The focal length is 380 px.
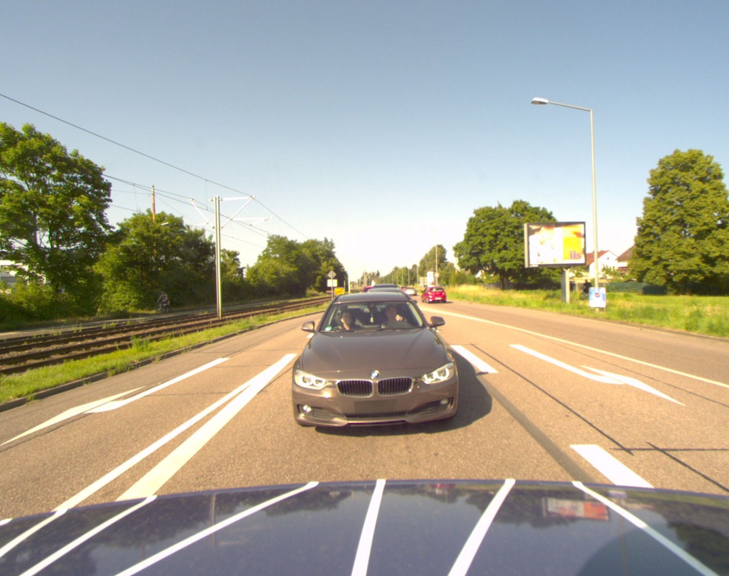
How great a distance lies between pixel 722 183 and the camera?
115 ft

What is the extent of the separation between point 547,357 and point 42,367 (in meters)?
11.9

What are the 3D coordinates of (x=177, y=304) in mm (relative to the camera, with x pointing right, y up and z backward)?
(-17351, -1493, -36550)

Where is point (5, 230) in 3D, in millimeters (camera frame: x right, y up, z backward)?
(-19146, 3084, -21449)

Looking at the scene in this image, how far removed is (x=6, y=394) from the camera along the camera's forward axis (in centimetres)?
678

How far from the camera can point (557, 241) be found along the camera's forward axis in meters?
23.5

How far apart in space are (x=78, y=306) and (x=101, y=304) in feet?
5.15

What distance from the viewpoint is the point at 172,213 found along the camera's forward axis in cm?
3633

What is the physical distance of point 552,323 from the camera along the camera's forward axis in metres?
15.9

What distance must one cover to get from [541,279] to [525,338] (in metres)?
65.4

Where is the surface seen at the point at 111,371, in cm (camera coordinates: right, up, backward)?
(-520, -173, -815)

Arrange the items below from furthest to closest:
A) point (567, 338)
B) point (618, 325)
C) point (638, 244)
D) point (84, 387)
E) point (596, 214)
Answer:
1. point (638, 244)
2. point (596, 214)
3. point (618, 325)
4. point (567, 338)
5. point (84, 387)

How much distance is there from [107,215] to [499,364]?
87.5 ft

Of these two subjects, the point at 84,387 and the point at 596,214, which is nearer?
the point at 84,387

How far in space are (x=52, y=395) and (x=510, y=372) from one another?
26.4 ft

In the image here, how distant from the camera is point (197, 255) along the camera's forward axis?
41.9m

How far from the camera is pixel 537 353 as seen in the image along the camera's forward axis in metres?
8.83

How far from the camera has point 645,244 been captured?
38495 mm

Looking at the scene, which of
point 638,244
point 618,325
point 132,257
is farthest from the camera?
point 638,244

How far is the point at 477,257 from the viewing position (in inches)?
2406

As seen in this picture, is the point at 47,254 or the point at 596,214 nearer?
the point at 596,214

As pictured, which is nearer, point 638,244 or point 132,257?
point 132,257

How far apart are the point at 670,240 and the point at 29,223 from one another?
51720mm
